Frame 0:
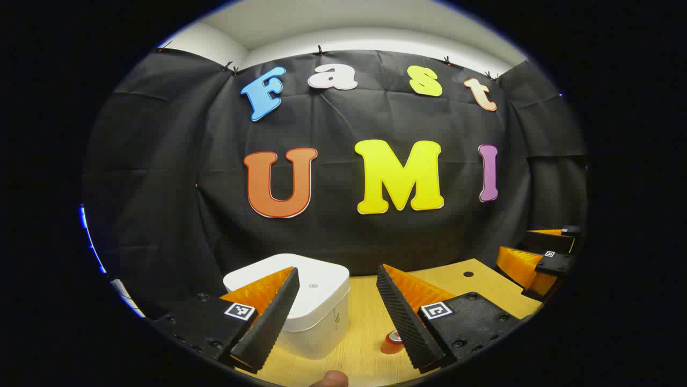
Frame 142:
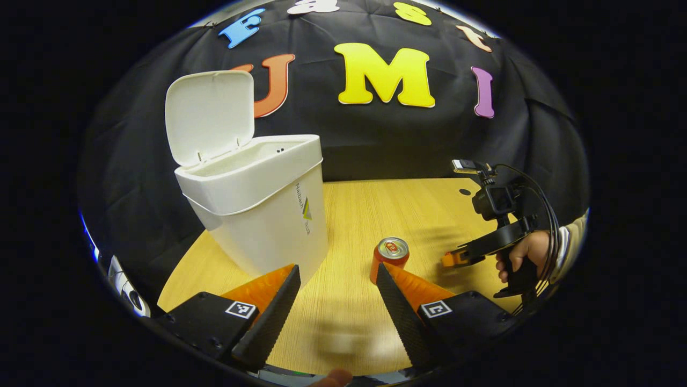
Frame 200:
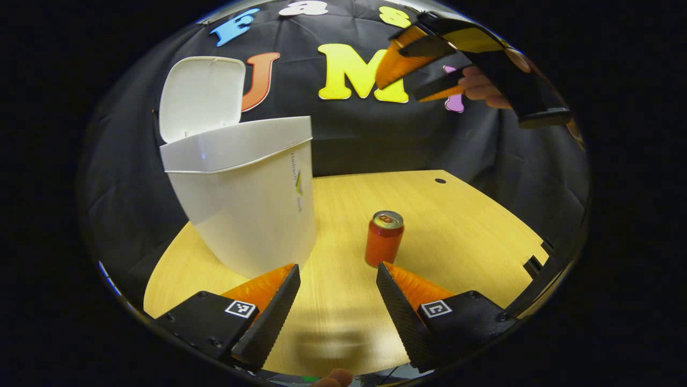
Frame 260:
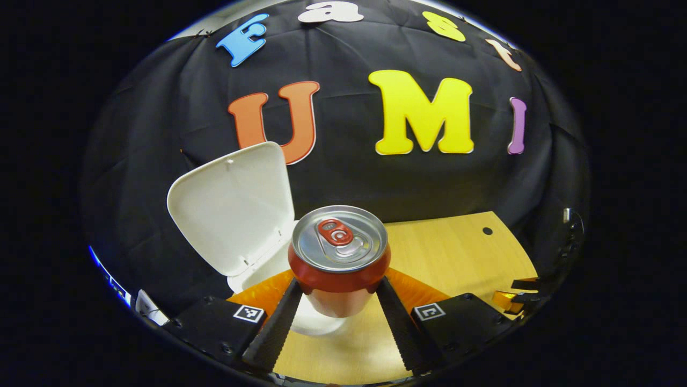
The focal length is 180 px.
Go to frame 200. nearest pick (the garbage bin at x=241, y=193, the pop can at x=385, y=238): The garbage bin
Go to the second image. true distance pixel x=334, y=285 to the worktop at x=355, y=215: 25.0 centimetres
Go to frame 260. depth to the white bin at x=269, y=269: 24.5 centimetres
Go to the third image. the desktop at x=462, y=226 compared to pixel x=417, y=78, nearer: The desktop at x=462, y=226
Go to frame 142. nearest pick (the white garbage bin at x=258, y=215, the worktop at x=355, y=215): The white garbage bin
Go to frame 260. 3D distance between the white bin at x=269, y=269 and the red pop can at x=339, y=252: 21.6 centimetres
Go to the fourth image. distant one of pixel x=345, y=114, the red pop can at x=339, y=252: Pixel x=345, y=114
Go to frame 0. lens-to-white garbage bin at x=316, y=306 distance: 18.4 centimetres
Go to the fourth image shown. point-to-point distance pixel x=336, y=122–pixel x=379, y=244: 42.0 centimetres
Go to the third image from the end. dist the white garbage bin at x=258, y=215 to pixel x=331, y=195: 45.0 centimetres
